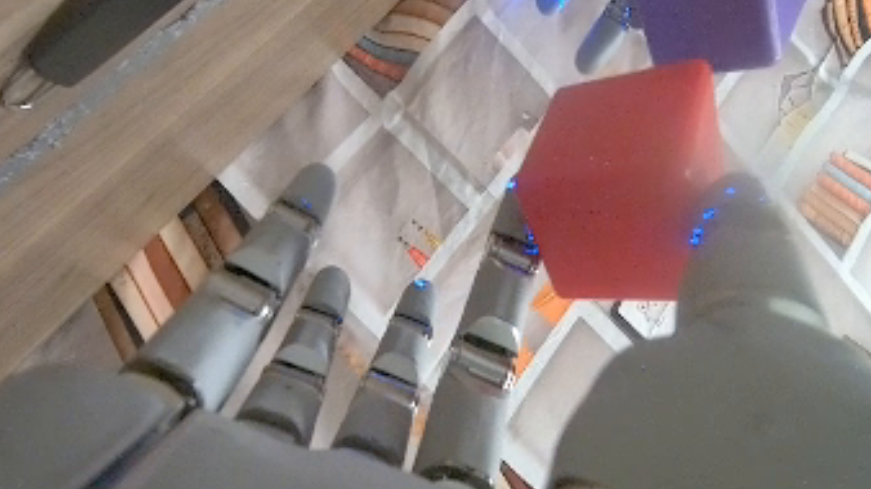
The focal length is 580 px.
Does the red block located at (622, 166) fit in 7 centimeters of space side to side? (yes/no)

yes

